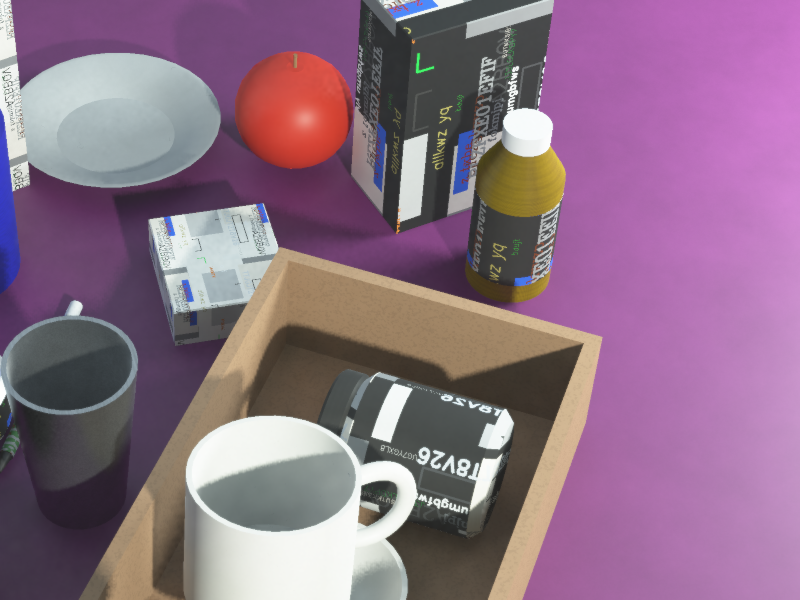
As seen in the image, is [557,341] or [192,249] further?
[192,249]

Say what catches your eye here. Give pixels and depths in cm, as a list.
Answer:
- mug [279,496]: 101.3 cm
- plate [117,119]: 130.5 cm

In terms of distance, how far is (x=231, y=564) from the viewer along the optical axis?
3.048 ft

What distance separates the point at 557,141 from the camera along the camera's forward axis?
1324 millimetres

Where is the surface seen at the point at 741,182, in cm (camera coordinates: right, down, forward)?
(23.8, -8.2, 130.4)

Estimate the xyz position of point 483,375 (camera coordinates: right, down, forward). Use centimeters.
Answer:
(5.0, 4.5, 112.5)

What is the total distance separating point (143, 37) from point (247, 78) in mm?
159

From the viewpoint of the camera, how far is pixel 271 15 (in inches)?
55.43

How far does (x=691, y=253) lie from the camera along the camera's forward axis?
124.9 cm

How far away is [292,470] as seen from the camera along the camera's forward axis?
1000mm

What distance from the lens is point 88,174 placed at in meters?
1.25

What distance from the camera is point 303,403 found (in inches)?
44.49

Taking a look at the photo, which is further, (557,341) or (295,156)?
(295,156)

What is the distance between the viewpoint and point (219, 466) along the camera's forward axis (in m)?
0.98

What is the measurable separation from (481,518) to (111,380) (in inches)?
8.61

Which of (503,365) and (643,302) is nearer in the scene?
(503,365)

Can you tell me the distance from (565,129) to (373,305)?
0.28 meters

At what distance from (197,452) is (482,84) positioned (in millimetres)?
354
